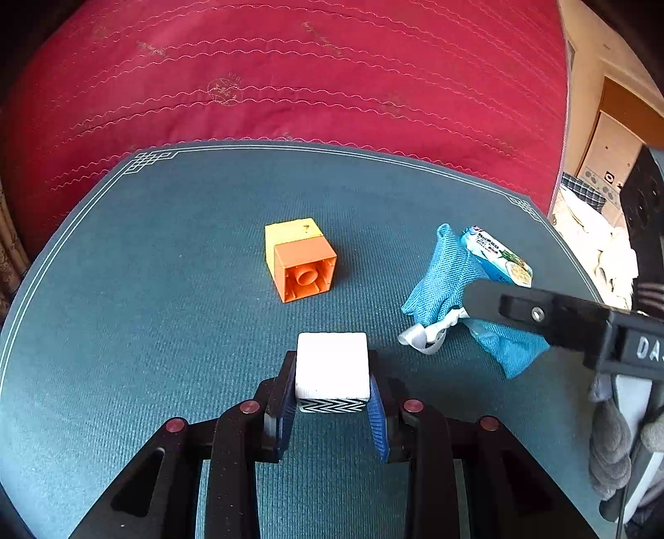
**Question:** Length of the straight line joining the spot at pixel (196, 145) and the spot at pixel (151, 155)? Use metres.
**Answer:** 0.07 m

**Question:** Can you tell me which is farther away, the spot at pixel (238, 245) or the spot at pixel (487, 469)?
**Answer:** the spot at pixel (238, 245)

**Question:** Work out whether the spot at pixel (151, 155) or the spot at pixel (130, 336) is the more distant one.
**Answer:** the spot at pixel (151, 155)

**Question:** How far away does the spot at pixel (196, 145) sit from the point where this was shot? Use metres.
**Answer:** 0.30 m

